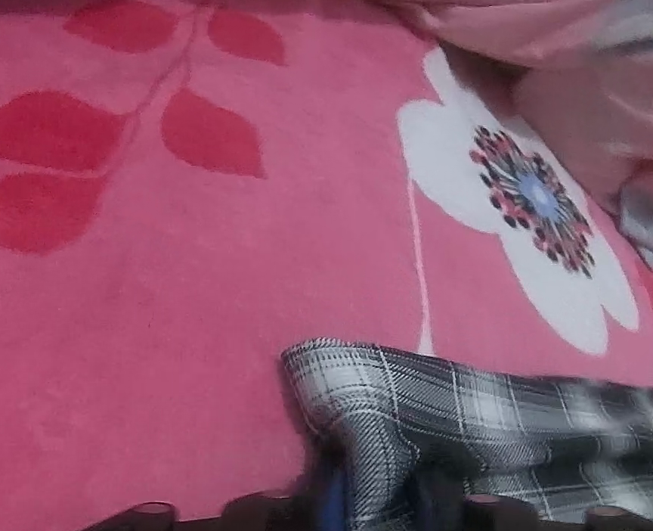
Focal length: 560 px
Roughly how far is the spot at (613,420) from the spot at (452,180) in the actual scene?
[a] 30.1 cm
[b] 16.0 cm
[b]
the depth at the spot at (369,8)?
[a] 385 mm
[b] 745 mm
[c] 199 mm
[a]
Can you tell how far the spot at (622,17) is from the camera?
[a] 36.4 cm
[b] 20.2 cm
[a]
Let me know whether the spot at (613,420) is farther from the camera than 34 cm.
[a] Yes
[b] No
[b]
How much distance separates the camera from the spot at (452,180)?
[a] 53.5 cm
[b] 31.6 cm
[b]
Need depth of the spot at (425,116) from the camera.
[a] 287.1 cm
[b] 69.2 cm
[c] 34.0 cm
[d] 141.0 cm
[c]
